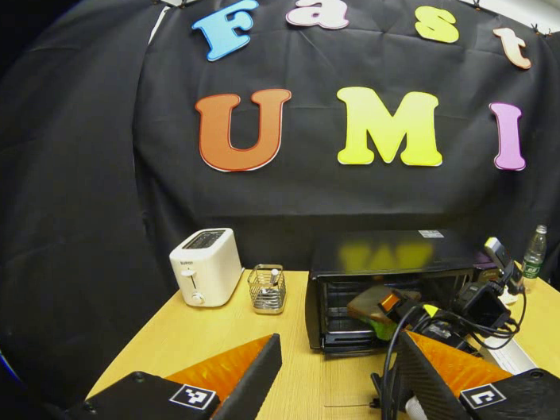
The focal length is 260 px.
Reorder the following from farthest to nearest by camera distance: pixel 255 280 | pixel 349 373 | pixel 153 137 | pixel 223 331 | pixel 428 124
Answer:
pixel 153 137 > pixel 428 124 > pixel 255 280 > pixel 223 331 > pixel 349 373

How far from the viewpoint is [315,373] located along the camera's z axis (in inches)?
14.33

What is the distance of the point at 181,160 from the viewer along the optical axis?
834mm

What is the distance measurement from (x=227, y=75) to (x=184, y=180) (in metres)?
0.440

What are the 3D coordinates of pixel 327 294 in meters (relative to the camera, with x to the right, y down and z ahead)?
(0.074, 0.156, 0.387)

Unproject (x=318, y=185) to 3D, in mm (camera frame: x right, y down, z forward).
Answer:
(120, -89, 788)

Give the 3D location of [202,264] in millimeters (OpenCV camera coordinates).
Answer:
(-187, 138, 563)

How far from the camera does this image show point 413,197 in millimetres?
742

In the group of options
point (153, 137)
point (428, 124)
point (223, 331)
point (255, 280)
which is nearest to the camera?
point (223, 331)

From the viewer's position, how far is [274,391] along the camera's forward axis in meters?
0.328

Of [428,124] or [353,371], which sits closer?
[353,371]

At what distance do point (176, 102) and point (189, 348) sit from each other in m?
0.863

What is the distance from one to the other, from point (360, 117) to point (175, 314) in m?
0.844

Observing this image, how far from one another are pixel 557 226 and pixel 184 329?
1516 millimetres

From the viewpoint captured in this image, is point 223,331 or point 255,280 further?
point 255,280

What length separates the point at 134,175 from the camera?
2.749ft

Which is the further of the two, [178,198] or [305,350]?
[178,198]

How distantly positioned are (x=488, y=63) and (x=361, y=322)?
3.709 ft

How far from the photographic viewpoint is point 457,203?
2.340 ft

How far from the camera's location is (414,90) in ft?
2.261

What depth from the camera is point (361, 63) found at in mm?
700

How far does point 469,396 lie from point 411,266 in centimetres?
35.4

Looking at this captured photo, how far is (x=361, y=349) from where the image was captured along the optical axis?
1.282 feet
